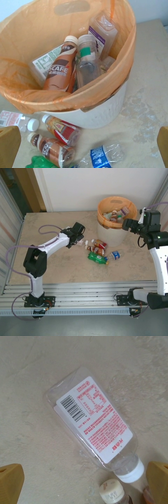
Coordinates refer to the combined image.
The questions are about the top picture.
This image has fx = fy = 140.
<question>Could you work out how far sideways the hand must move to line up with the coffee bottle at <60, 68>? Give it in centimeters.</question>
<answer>5.5 left</answer>
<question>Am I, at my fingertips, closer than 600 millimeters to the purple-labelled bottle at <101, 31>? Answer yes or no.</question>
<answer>Yes</answer>
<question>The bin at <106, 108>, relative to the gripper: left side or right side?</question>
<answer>right</answer>
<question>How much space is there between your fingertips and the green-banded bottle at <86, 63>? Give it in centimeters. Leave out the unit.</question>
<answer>20.5</answer>
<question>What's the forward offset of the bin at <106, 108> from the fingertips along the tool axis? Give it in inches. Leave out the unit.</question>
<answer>6.0</answer>
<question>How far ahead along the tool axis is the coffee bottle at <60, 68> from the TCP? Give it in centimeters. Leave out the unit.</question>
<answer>18.1</answer>
